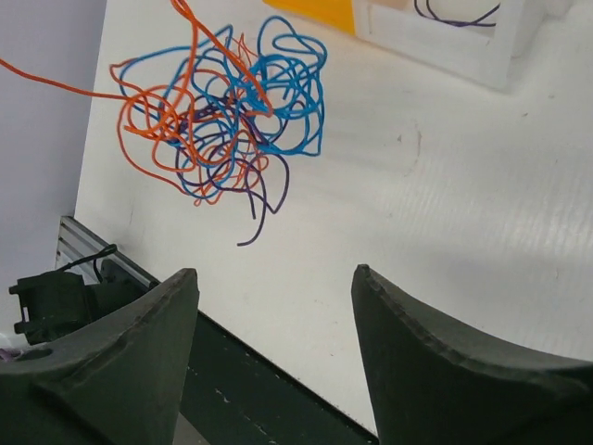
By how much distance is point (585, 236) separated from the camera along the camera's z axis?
0.802 feet

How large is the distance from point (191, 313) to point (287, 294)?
25.7 centimetres

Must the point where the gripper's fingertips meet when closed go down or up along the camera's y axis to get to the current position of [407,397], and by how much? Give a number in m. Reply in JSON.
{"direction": "down", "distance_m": 0.021}

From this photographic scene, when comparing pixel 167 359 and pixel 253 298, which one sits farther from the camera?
pixel 253 298

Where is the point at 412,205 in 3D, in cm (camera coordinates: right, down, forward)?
(8.8, -1.3, 31.2)

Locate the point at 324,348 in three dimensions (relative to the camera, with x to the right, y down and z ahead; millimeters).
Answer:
(23, 112, 358)

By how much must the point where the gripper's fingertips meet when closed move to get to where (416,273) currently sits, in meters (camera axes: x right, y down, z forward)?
(0.101, 0.021, 0.159)

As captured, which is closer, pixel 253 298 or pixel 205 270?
pixel 253 298

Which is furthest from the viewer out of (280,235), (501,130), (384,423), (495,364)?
(280,235)

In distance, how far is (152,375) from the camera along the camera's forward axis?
9.3 cm

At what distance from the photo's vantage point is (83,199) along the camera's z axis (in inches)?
27.47

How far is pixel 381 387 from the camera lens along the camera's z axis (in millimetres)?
111

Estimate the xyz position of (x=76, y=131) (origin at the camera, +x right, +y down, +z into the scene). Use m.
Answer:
(-0.427, -0.176, 0.740)

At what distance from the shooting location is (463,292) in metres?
0.286

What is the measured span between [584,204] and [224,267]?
0.331 metres

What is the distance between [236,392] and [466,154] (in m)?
0.328

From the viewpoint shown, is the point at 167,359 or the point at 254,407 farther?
the point at 254,407

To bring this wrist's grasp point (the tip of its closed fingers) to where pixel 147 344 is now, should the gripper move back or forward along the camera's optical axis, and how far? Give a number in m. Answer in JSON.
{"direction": "back", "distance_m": 0.059}

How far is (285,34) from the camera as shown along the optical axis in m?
0.400

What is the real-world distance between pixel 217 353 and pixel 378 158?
11.12 inches

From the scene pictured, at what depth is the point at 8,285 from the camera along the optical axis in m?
0.735

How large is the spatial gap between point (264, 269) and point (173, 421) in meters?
0.295

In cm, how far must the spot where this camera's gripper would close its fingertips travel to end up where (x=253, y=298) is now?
27.7

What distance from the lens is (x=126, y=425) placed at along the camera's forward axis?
0.254 ft

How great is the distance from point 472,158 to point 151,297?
0.822 ft

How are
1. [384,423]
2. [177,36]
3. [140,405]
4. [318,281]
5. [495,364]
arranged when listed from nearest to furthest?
[495,364] → [140,405] → [384,423] → [318,281] → [177,36]

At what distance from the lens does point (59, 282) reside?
1.620 feet
